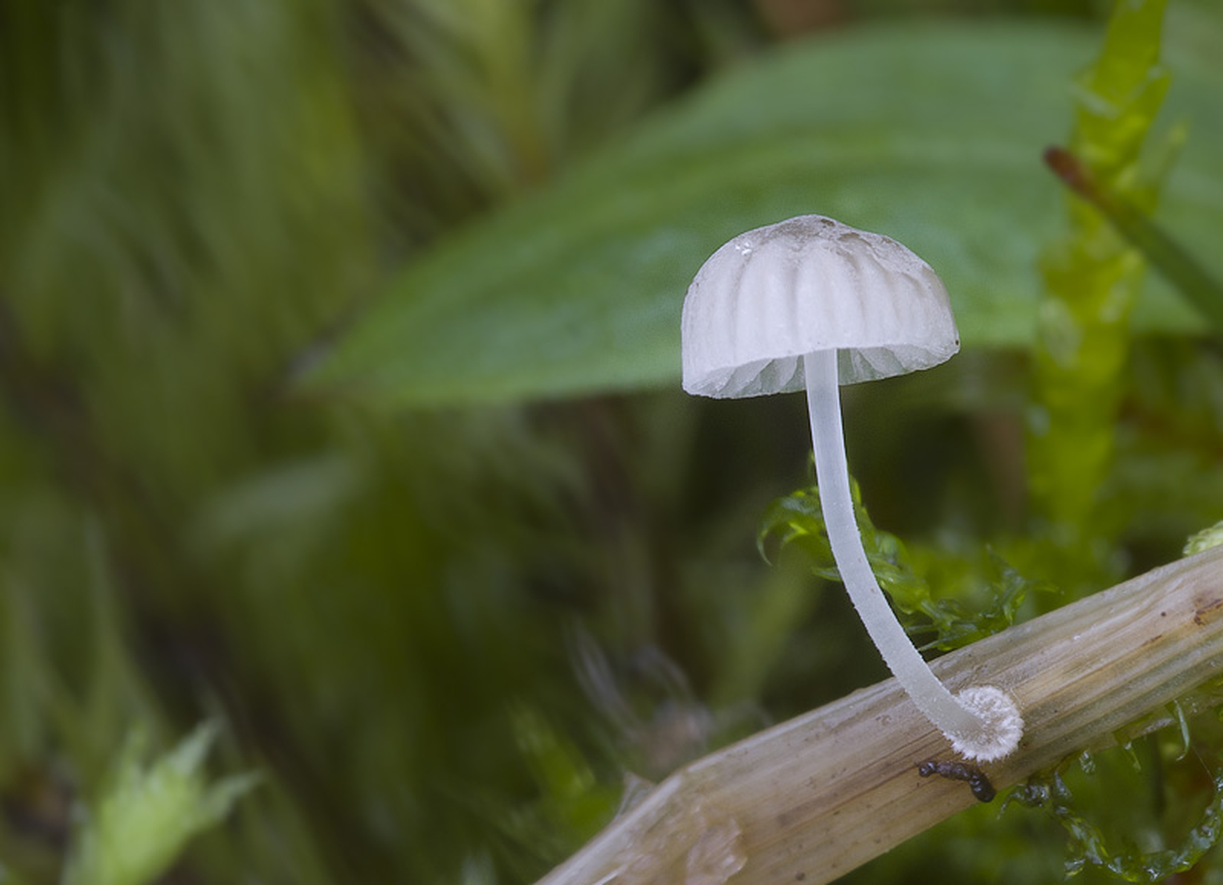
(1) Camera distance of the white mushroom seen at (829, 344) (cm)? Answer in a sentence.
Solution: In camera coordinates, the white mushroom seen at (829, 344) has a depth of 3.6 cm.
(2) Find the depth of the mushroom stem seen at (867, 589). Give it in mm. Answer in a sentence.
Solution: The z-distance from the camera to the mushroom stem seen at (867, 589) is 38 mm.
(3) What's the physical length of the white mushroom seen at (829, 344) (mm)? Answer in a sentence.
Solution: The real-world length of the white mushroom seen at (829, 344) comes to approximately 12 mm.
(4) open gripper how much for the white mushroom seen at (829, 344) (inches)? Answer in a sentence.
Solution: The span of the white mushroom seen at (829, 344) from edge to edge is 0.2 in.
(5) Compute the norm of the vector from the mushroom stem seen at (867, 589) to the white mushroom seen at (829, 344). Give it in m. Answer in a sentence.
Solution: distance from the mushroom stem seen at (867, 589) to the white mushroom seen at (829, 344) is roughly 0.006 m
